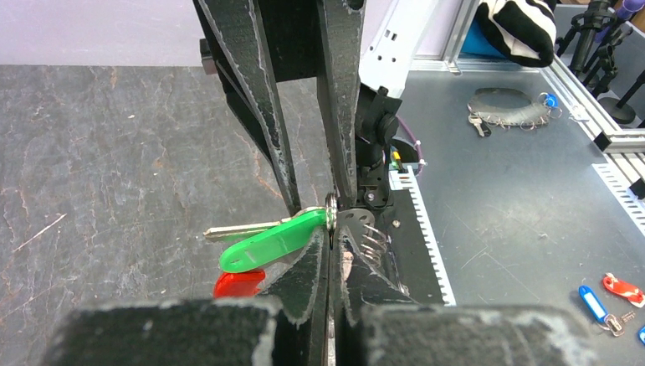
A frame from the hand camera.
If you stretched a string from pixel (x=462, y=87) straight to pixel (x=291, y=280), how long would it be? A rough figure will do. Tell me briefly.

The distance is about 0.75 metres.

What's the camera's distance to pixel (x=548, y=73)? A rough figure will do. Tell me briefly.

It's roughly 0.81 metres from the lens.

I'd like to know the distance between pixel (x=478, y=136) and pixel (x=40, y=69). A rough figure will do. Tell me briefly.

About 0.81 metres apart.

